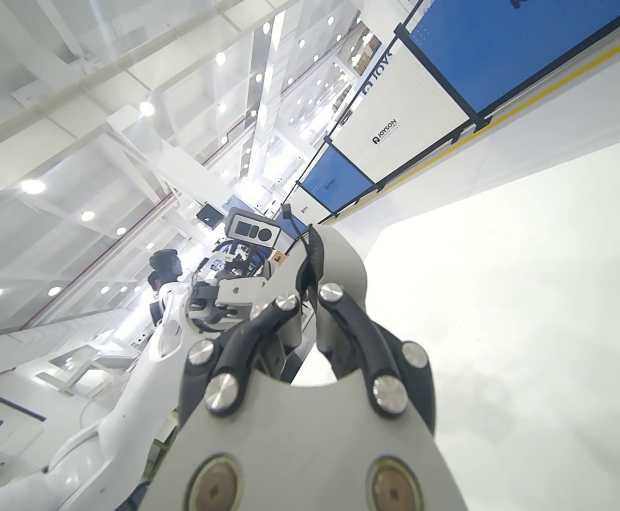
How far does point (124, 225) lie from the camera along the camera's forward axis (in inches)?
197.56

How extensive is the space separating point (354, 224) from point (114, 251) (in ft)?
18.029

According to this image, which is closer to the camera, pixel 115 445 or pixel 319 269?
pixel 319 269

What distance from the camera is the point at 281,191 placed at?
6.090 metres

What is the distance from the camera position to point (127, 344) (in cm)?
507.4

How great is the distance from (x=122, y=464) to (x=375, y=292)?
1.732 feet

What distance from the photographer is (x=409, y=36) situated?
1.770 meters

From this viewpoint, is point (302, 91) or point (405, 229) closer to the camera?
point (405, 229)

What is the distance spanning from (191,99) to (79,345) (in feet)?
19.369

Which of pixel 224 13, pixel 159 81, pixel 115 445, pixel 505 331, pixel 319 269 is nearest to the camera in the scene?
pixel 319 269

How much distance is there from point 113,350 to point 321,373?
6.791 m

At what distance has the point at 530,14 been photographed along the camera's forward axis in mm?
1384

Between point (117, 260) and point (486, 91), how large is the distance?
7.102 m

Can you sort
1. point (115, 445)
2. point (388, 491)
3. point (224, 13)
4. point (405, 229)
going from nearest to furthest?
point (388, 491)
point (115, 445)
point (405, 229)
point (224, 13)

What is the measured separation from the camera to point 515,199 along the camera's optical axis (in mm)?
378

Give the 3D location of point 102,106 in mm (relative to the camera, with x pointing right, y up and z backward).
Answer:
(-2905, 1873, -2949)

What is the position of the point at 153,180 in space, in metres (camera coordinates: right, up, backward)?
(-3.568, 1.407, -4.793)

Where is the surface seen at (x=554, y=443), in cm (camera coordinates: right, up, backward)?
(19.6, -16.4, -17.6)

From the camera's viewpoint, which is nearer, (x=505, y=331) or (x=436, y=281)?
(x=505, y=331)

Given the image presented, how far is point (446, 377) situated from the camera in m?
0.275

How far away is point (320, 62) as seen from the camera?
5514 millimetres

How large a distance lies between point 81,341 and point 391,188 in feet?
23.577

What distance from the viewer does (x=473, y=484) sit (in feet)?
0.644
